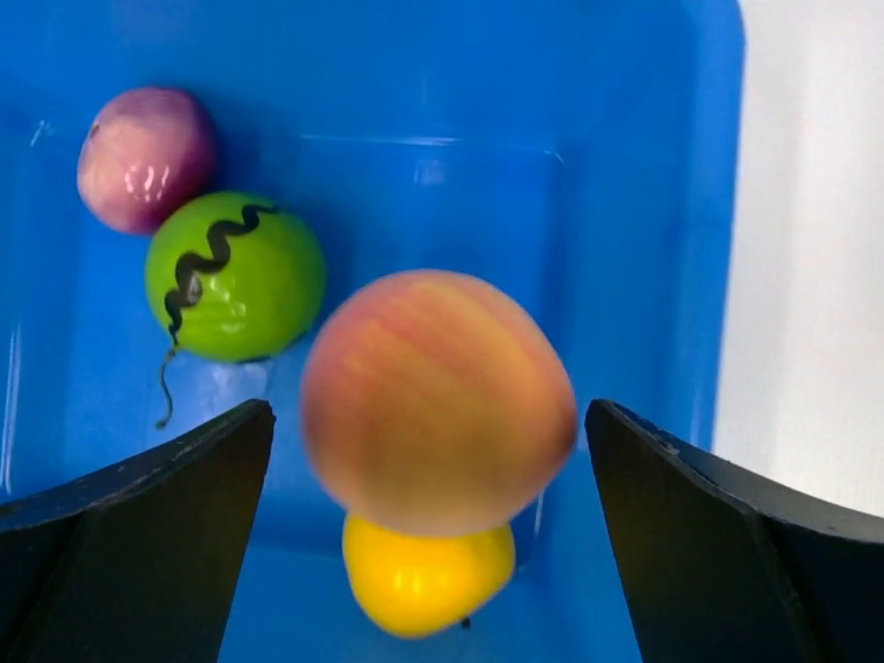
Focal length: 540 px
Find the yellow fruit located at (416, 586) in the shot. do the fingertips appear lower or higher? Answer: Higher
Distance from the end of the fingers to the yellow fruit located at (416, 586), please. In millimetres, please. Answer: Roughly 114 mm
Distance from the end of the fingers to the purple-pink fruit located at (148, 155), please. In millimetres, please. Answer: Roughly 202 mm
